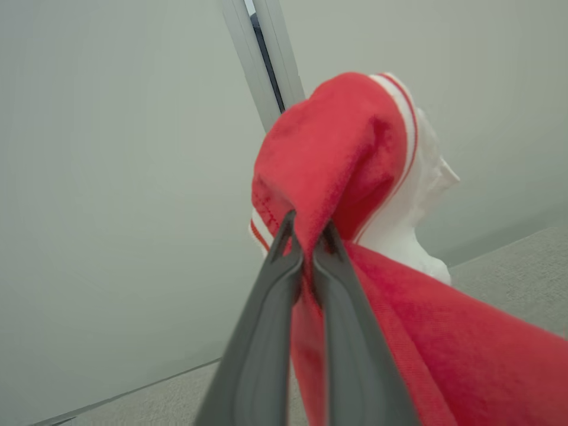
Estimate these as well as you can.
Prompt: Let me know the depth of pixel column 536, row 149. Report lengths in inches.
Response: roughly 21.5 inches

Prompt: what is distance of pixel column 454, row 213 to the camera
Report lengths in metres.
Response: roughly 0.581 metres

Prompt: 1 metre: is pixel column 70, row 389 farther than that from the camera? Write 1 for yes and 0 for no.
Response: 0

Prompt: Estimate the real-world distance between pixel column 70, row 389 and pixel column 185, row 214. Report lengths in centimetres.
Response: roughly 51.7 centimetres

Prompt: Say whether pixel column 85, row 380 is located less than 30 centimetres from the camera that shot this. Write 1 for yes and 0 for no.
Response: 0

